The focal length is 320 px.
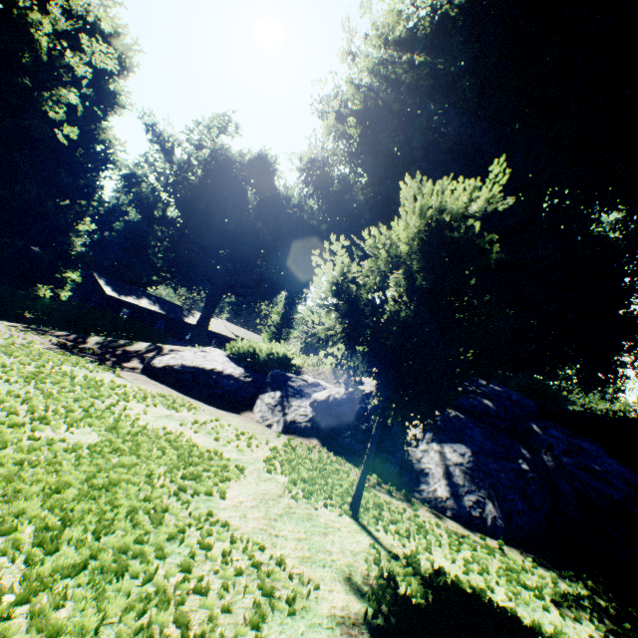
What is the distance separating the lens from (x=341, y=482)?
538 cm

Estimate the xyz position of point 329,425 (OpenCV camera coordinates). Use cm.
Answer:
(27, 274, 822)

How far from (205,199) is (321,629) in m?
40.5

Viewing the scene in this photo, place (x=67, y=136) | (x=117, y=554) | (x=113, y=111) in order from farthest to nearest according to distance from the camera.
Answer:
(x=113, y=111)
(x=67, y=136)
(x=117, y=554)

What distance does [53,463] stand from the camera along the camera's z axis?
3225mm

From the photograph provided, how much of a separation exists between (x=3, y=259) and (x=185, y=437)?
2361 centimetres

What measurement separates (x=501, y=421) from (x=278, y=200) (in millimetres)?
35544

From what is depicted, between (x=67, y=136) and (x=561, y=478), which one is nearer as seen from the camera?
(x=561, y=478)

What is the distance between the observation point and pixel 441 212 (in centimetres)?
404

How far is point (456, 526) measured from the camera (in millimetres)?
5316

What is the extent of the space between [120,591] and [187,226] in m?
40.9

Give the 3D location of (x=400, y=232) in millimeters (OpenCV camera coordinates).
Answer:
(1168, -1240, 4586)

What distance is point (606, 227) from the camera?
25969 millimetres

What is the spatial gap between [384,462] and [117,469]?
531 cm

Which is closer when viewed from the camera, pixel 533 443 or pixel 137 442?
pixel 137 442

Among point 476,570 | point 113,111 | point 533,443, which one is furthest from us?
point 113,111

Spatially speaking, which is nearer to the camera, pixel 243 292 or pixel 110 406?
pixel 110 406

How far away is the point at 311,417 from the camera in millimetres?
8516

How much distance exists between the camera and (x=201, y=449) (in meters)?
4.88

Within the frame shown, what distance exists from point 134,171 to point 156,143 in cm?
438

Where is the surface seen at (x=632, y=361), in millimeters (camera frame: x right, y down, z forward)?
(42322, 5719, 43062)

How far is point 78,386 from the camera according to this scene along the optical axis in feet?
20.2

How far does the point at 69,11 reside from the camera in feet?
70.4
